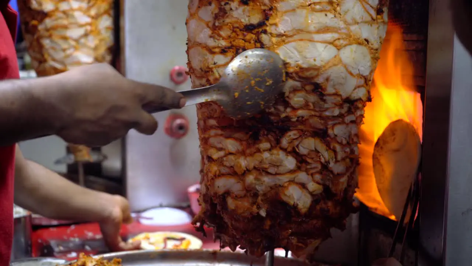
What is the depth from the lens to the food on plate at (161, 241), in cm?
176.5
